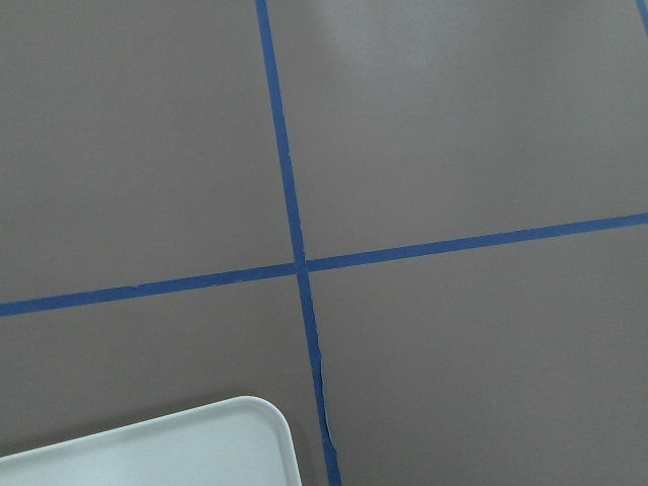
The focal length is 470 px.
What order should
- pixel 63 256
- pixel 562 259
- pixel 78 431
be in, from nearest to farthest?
1. pixel 78 431
2. pixel 63 256
3. pixel 562 259

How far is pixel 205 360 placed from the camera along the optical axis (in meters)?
0.368

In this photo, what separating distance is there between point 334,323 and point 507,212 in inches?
7.33

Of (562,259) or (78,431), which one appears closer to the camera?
(78,431)

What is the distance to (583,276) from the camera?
0.419 metres

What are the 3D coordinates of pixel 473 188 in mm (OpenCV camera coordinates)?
(134, -51, 424)

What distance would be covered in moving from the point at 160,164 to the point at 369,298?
0.683ft

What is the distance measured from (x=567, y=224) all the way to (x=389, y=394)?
224 millimetres

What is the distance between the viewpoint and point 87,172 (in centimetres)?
38.9

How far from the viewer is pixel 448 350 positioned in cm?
39.1

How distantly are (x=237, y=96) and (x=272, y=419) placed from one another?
0.274 metres

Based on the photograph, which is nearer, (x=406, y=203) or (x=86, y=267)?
(x=86, y=267)

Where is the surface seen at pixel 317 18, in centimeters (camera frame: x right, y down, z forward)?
(-0.7, -21.3, 44.2)

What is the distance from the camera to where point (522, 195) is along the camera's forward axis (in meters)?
0.428

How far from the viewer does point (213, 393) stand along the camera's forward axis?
36.3 cm

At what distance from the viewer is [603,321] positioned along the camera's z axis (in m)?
0.412

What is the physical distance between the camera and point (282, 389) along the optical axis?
14.56 inches

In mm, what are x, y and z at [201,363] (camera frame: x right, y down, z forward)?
(-96, 92, 367)

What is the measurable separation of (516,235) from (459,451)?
190 millimetres

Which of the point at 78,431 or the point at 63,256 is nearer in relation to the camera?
the point at 78,431

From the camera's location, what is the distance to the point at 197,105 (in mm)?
411

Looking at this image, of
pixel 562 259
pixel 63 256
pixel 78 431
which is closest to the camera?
pixel 78 431

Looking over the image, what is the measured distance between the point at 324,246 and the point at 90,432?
0.227m
